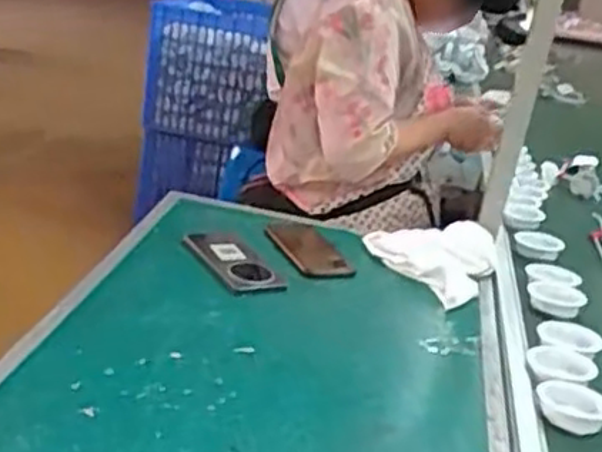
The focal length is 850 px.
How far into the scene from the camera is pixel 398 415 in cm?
83.8

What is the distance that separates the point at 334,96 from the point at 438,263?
354 mm

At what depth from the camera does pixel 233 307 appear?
99.4 centimetres

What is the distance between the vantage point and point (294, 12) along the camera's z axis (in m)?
2.396

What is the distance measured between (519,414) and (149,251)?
52.0 cm

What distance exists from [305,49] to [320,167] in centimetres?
19.5

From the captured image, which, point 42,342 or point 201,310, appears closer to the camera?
point 42,342

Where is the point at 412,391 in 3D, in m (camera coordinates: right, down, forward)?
(0.117, 0.173, 0.891)

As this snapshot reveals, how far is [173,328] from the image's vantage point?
93.4 centimetres

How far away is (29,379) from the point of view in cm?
80.0

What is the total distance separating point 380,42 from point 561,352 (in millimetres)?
604

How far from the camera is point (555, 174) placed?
1.774 meters

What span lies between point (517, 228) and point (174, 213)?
0.536 m

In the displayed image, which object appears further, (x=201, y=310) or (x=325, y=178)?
(x=325, y=178)

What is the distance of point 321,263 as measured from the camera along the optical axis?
1.161 metres

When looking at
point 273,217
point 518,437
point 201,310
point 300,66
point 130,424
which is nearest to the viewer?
point 130,424

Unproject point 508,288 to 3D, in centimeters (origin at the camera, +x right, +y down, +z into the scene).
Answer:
(28.4, 8.7, 118.8)

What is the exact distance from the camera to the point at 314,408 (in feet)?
2.699

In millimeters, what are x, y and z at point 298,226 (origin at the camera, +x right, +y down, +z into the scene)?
(-4, 0, 1302)

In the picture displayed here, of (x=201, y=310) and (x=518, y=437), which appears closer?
(x=518, y=437)

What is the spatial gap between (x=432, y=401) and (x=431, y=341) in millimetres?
133

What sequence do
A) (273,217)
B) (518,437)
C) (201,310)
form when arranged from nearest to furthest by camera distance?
(518,437)
(201,310)
(273,217)

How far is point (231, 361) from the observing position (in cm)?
88.5
